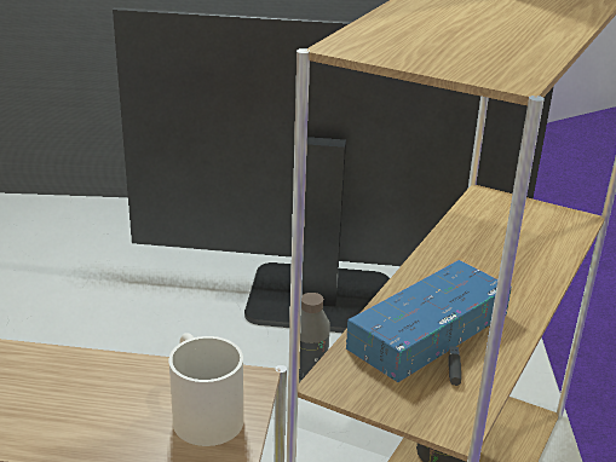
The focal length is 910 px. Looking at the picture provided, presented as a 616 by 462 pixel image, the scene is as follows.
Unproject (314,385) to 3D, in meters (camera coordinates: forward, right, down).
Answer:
(0.779, 0.005, 0.133)

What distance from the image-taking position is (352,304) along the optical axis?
55.50 inches

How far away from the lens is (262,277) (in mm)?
1467

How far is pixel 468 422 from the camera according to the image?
74.4cm

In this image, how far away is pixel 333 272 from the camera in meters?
1.371

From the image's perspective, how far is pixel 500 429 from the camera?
1.177 metres

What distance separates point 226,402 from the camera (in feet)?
2.645

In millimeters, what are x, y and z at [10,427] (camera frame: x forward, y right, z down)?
(836, -278, 184)

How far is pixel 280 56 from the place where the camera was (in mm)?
1240

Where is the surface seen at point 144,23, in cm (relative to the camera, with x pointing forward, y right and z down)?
(123.8, -22.2, -28.2)

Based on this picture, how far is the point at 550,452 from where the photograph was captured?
1.152 meters

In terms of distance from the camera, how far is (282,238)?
1.383m
